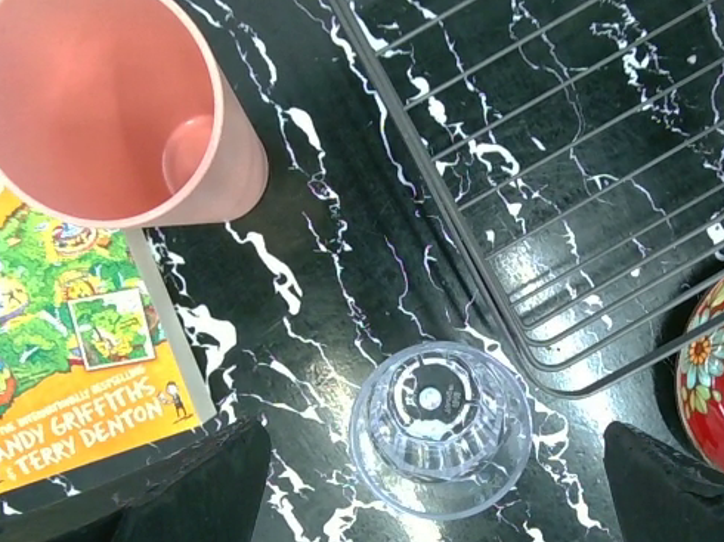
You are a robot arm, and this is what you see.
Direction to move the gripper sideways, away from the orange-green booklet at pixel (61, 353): right.
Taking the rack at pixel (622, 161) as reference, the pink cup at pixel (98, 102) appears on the left side in the photo.
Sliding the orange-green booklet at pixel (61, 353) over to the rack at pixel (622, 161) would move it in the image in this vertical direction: up.
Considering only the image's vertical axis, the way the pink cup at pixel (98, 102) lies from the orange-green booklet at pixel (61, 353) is up.
